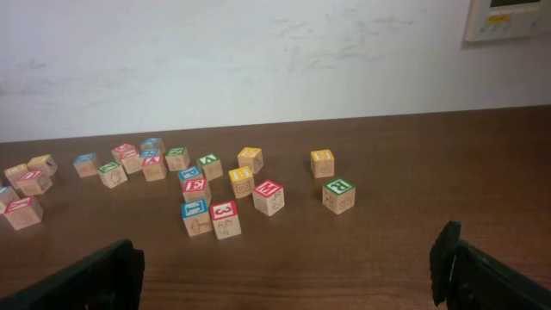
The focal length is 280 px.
Shifting the block @ x=339, y=189 which way, left or right in the camera view, would widen the horizontal gap between it and the wooden cube @ x=225, y=218?
[A] left
[B] right
[B]
Filling the blank in 'the block @ x=339, y=189 is to the ___ of the wooden cube @ x=225, y=218', which word makes it true, left or right?
[A] left
[B] right
[B]
